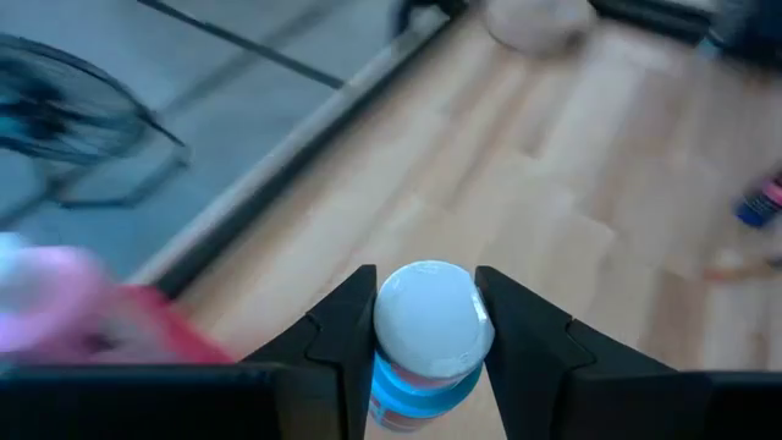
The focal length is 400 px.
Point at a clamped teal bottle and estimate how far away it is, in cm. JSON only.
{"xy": [424, 348], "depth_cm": 8.2}
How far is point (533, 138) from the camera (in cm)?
42.4
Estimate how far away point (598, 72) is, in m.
0.495
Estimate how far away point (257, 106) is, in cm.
174.2
